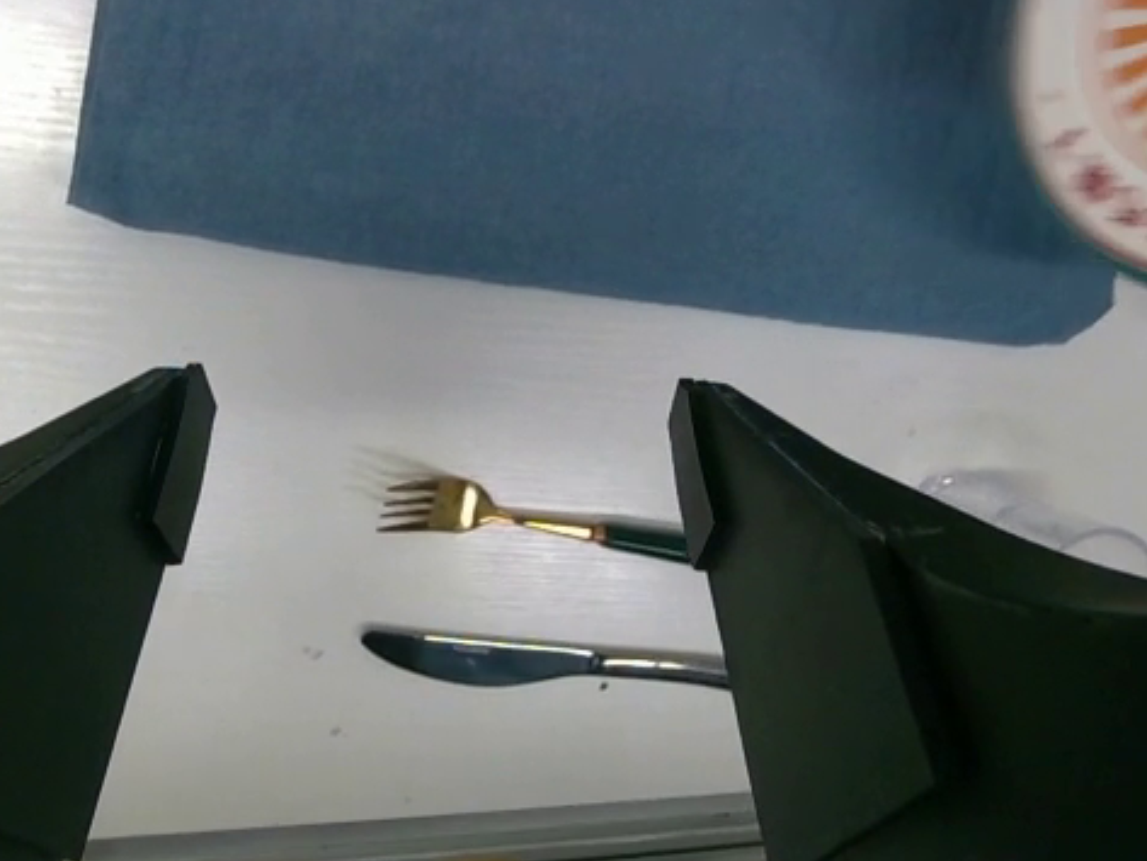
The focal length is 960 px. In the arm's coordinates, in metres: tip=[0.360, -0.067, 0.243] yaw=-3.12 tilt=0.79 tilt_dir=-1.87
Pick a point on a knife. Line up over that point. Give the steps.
Knife: pixel (459, 658)
Where the gripper would land: (284, 250)
Offset right in the image: about 0.072 m
Offset up in the image: about -0.185 m
Image right, in the arm's axes = (cos(yaw), sin(yaw)) = (cos(-3.12), sin(-3.12)) = (-1.000, -0.022)
Image up, in the arm's axes = (-sin(yaw), cos(yaw)) = (0.022, -1.000)
Move = offset right * image right + offset up * image up = 0.072 * (-1.000, -0.022) + (-0.185) * (0.022, -1.000) = (-0.076, 0.183) m
Target = tip + move = (0.360, -0.067) + (-0.076, 0.183) = (0.284, 0.116) m
Distance to move = sqrt((-0.076)^2 + 0.183^2) = 0.198 m
Lined up before the move (within 0.02 m)? 0.198 >= 0.02, so no
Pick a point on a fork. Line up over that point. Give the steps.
Fork: pixel (449, 500)
Where the gripper would land: (284, 250)
Offset right in the image: about 0.068 m
Offset up in the image: about -0.110 m
Image right, in the arm's axes = (cos(yaw), sin(yaw)) = (cos(-3.12), sin(-3.12)) = (-1.000, -0.022)
Image up, in the arm's axes = (-sin(yaw), cos(yaw)) = (0.022, -1.000)
Move = offset right * image right + offset up * image up = 0.068 * (-1.000, -0.022) + (-0.110) * (0.022, -1.000) = (-0.070, 0.109) m
Target = tip + move = (0.360, -0.067) + (-0.070, 0.109) = (0.290, 0.042) m
Distance to move = sqrt((-0.070)^2 + 0.109^2) = 0.130 m
Lined up before the move (within 0.02 m)? 0.130 >= 0.02, so no
